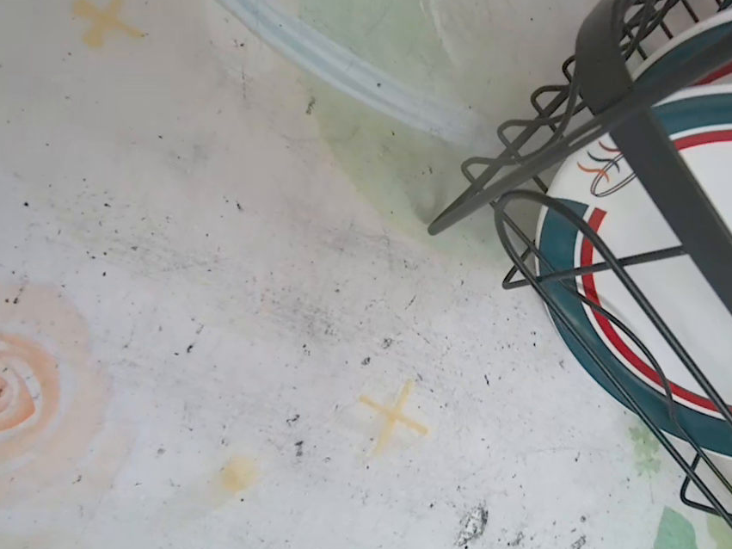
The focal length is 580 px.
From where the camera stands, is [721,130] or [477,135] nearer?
[721,130]

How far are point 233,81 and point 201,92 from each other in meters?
0.013

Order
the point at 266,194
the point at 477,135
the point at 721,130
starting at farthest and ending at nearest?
the point at 477,135, the point at 266,194, the point at 721,130

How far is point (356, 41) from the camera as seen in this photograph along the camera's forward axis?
0.913ft

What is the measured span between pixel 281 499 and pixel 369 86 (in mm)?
171

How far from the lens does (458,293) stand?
27.1 centimetres

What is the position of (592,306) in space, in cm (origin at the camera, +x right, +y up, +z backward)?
(10.7, -1.4, -25.8)

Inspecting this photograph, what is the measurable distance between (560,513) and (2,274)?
0.241m

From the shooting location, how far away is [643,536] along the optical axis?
27.7 centimetres

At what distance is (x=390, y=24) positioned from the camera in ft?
0.931

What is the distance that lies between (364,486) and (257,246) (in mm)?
102

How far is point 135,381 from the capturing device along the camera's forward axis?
23.8 cm

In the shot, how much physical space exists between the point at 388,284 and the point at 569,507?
0.135 metres

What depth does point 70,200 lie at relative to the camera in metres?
0.243

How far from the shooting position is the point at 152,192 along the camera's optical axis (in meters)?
0.249

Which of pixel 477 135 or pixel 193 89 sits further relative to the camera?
pixel 477 135

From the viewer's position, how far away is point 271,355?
249 mm

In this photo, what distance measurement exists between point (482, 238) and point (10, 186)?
0.181 metres

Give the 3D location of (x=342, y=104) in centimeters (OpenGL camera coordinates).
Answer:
(-0.8, 7.2, -27.2)

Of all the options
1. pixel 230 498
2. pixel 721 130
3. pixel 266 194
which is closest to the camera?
pixel 721 130

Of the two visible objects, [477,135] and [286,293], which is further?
[477,135]

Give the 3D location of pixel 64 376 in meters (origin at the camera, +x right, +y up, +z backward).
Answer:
(-0.099, -0.033, -0.234)

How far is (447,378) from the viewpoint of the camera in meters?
0.264
